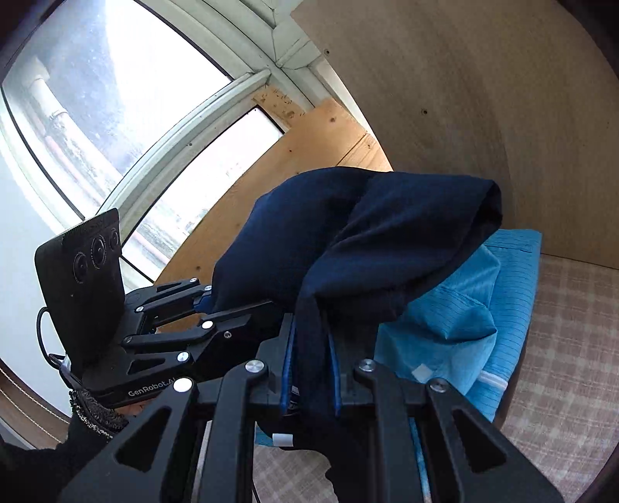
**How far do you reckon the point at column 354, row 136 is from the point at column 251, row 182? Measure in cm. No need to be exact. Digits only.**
19

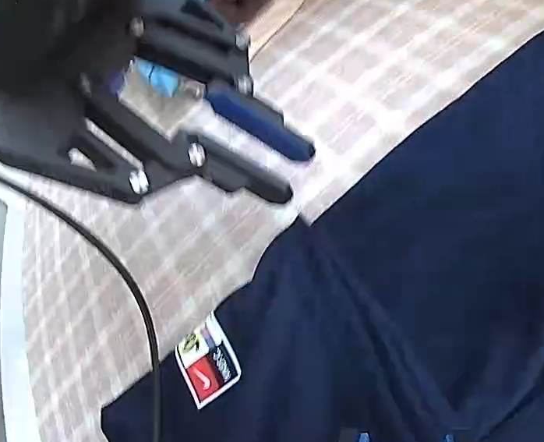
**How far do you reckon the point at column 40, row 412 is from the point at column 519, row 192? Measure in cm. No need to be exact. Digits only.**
37

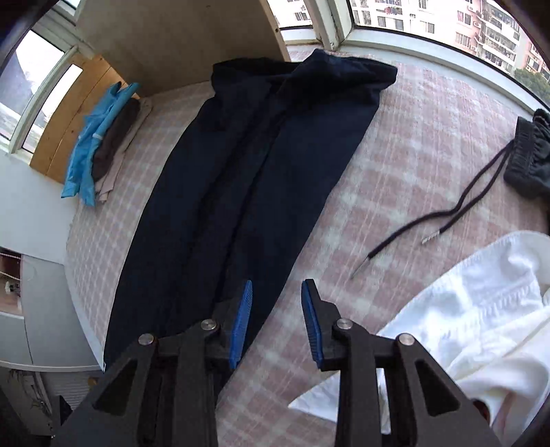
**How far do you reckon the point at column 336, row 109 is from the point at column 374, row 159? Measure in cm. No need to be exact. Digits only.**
8

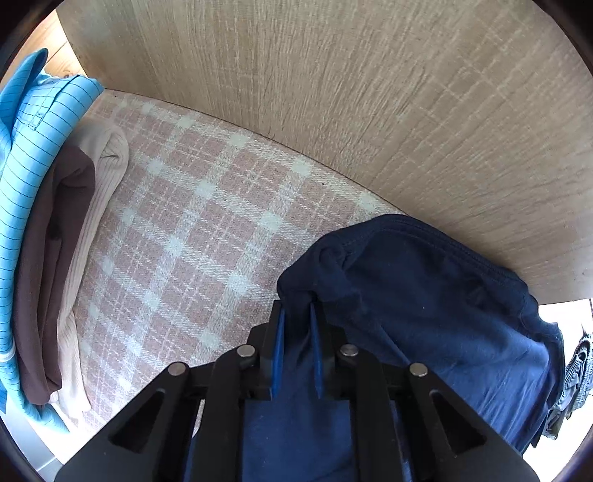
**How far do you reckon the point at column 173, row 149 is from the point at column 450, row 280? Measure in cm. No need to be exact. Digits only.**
27

